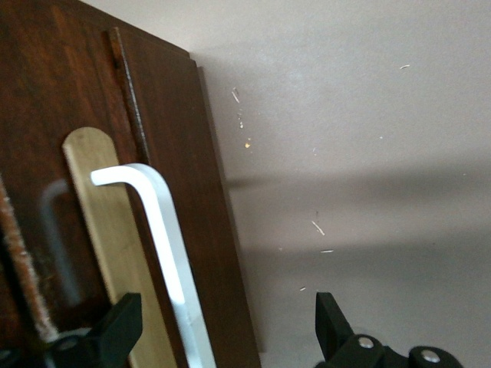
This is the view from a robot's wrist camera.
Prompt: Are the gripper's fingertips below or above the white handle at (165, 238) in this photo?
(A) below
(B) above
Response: A

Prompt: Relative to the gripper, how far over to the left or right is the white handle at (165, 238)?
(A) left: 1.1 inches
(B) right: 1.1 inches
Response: A

